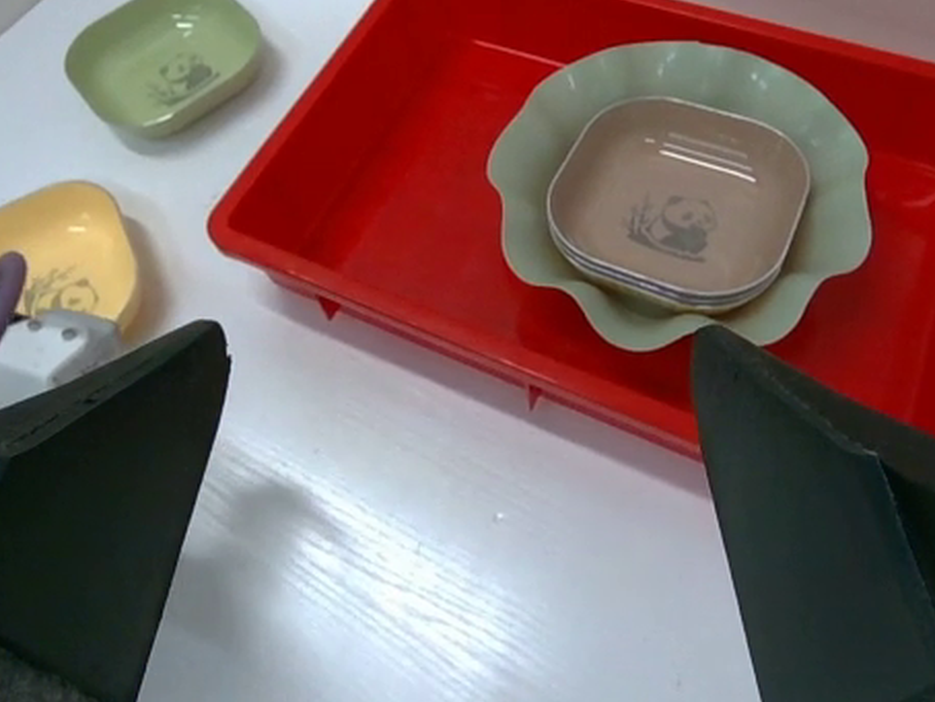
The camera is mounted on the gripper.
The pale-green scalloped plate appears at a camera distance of 52.8 centimeters.
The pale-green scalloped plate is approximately 20.9 centimeters in width.
